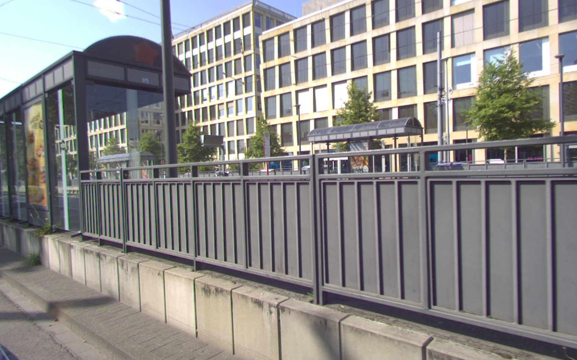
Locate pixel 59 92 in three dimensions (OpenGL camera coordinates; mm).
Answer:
(-3419, 1275, -5689)

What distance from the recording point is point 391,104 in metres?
37.4

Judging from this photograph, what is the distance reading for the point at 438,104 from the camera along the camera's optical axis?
114 ft

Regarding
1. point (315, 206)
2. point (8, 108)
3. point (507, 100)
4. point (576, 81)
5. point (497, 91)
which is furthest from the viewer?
point (576, 81)

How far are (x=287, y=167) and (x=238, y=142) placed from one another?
6898cm

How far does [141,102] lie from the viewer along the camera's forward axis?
778 cm

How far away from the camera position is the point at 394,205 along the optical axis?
13565 mm

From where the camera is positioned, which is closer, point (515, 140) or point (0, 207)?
point (0, 207)

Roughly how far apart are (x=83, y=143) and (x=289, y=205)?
11.0 m

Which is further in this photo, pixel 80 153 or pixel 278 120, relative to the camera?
pixel 278 120

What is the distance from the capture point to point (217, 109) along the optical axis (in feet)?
246

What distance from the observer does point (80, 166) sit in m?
5.26

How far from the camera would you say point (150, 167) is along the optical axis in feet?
12.4

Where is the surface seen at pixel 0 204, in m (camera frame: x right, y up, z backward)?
(-6.31, -0.52, -8.43)

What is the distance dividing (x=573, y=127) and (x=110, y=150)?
215 feet

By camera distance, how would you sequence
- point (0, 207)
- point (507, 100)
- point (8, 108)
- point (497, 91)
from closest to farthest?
point (8, 108) < point (0, 207) < point (507, 100) < point (497, 91)

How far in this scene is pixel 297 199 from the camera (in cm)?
1688

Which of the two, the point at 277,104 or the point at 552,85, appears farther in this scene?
the point at 277,104

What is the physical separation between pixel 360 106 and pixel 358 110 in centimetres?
51

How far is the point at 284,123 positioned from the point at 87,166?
43.0 m

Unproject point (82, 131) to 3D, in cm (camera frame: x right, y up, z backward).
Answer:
(-284, 66, -528)

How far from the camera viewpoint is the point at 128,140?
19.1ft

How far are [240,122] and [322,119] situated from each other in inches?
1165
